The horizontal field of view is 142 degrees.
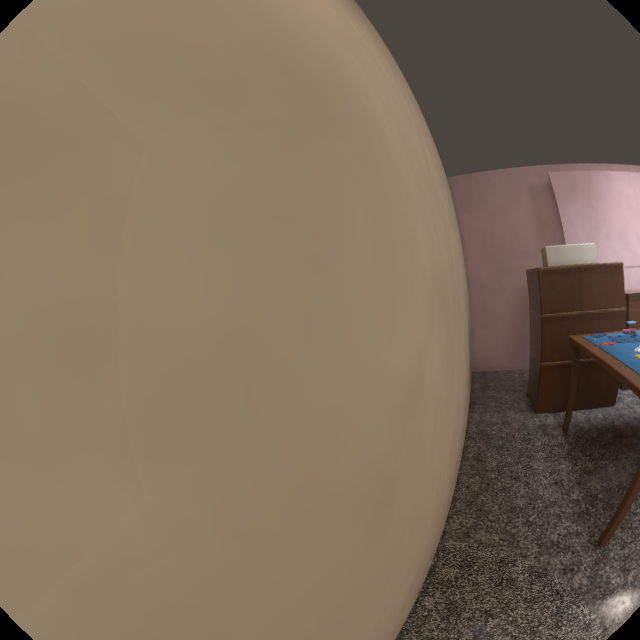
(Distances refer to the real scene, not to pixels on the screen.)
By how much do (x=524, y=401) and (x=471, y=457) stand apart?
1.050 meters

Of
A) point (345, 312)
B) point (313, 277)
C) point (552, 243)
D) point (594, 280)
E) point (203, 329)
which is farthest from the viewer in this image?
point (552, 243)

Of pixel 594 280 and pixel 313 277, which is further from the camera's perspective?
pixel 594 280

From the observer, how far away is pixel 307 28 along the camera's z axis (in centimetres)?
11.8

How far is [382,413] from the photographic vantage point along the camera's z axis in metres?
0.158

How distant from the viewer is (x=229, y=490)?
6.1 cm

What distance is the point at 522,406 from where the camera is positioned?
1.798 metres

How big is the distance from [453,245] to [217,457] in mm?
1203

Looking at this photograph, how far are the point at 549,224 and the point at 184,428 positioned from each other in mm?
3734

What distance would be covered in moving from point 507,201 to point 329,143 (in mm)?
3546

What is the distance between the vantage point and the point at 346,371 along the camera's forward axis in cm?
12.1

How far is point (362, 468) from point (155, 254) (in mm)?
144

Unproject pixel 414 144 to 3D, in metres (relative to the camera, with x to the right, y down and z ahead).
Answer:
(0.212, -0.395, 0.462)

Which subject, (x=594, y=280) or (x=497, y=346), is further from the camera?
(x=497, y=346)

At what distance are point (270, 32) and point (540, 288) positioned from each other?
2.269m

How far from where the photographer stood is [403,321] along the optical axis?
0.206 m

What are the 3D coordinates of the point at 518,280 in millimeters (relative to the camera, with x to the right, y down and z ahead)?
(2444, -486, 2511)

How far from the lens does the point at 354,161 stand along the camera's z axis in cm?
15.2

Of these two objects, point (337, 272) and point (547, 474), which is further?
point (547, 474)

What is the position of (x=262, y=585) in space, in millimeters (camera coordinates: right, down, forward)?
(-22, 103, 61)

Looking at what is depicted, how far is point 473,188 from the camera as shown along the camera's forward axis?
8.592 ft

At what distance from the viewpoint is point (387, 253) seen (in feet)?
0.607

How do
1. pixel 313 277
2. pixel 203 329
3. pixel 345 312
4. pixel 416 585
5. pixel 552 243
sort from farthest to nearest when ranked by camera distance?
pixel 552 243
pixel 416 585
pixel 345 312
pixel 313 277
pixel 203 329
